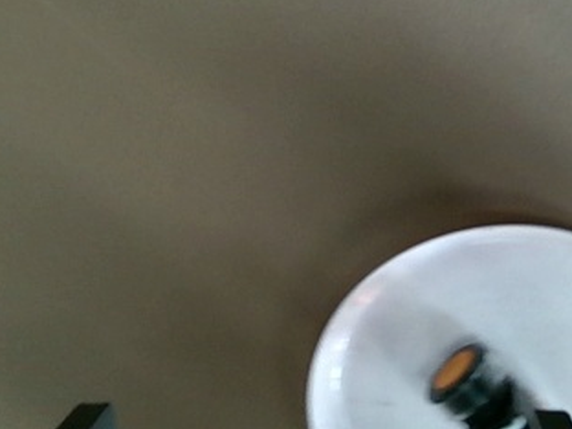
Q1. Which one is more distant from the lens: pixel (x=516, y=164) or pixel (x=26, y=224)? Reply in plain English.
A1. Of pixel (x=516, y=164) and pixel (x=26, y=224), the one with the larger depth is pixel (x=26, y=224).

Q2. Tell me the distance from the viewpoint to pixel (x=340, y=239). Reply in plain English.
A2. Measured from the camera, pixel (x=340, y=239) is 33.1 centimetres away.

Q3. how far away is pixel (x=107, y=275) from the camera in this shot
Reply in plain English.
A3. The camera depth at pixel (x=107, y=275) is 36.6 centimetres.

Q4. How far is pixel (x=468, y=76) from pixel (x=279, y=385)? Reply in plain English.
A4. From pixel (x=468, y=76) to pixel (x=279, y=385) it is 17.8 centimetres.

Q5. Kindly provide the distance between pixel (x=26, y=224) and pixel (x=107, y=275). Reply in plain English.
A5. The direct distance between pixel (x=26, y=224) and pixel (x=107, y=275) works out to 4.7 centimetres.

